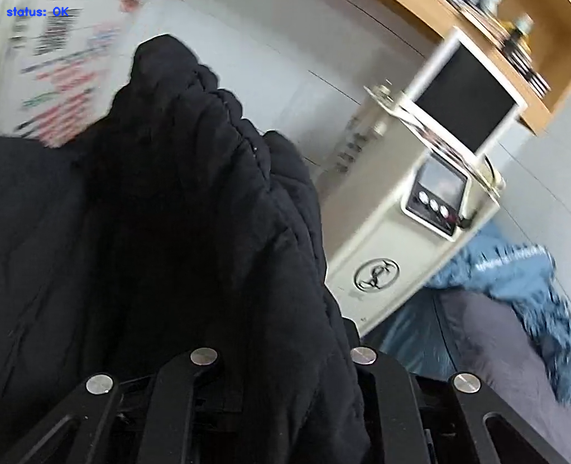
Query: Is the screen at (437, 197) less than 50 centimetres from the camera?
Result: No
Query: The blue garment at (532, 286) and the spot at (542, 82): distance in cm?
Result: 82.5
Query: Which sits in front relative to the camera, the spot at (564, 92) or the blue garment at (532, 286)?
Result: spot at (564, 92)
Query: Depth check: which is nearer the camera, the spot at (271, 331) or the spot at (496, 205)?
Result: spot at (271, 331)
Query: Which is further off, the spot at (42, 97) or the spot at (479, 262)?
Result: spot at (479, 262)
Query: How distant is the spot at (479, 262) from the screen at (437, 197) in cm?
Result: 44.9
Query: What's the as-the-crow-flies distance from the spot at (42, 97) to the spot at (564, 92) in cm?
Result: 169.4
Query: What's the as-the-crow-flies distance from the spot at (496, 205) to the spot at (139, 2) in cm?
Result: 131.1
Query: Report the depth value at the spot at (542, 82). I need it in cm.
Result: 91.4
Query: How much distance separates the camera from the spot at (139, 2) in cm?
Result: 91.1
